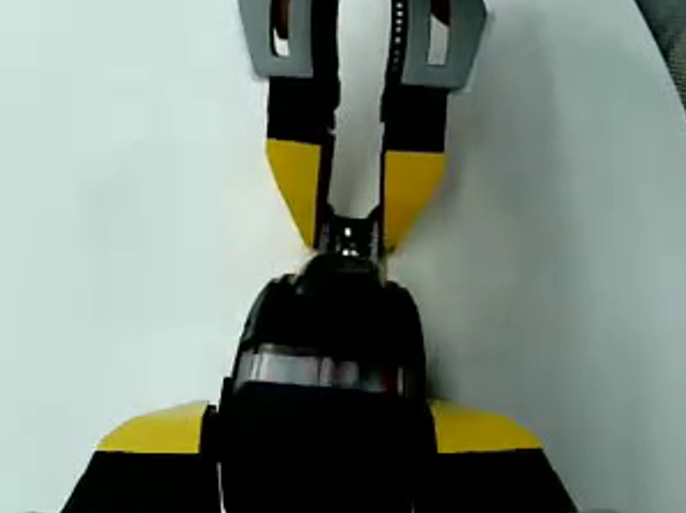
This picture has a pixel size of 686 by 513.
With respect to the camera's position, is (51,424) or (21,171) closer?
(51,424)

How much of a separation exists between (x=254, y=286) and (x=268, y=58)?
0.293ft

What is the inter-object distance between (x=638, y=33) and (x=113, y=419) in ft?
1.204

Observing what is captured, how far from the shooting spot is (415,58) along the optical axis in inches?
5.95

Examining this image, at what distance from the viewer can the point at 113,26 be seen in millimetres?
258

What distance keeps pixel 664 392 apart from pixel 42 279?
11.00 inches

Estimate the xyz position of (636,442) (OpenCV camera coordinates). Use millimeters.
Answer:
(120, 83, 167)

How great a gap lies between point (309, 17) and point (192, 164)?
0.321 ft

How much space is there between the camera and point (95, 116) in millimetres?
230

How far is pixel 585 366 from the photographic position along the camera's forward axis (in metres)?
0.181

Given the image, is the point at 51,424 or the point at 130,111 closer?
the point at 51,424

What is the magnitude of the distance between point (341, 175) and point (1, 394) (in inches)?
7.32

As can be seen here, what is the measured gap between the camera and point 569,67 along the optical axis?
9.57 inches

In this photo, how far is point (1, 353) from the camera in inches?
7.08

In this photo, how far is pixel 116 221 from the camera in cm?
20.6

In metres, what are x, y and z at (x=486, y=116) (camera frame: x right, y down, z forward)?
(0.072, -0.068, 0.228)

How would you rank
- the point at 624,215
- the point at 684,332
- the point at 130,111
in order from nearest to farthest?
the point at 684,332, the point at 624,215, the point at 130,111

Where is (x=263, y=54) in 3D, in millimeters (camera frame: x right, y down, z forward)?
(-28, -69, 157)

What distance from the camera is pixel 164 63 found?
0.244 m

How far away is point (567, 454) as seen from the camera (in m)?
0.168

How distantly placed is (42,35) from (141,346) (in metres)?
0.229

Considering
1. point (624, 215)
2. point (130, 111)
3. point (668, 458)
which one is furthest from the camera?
point (130, 111)

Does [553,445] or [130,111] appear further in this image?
[130,111]
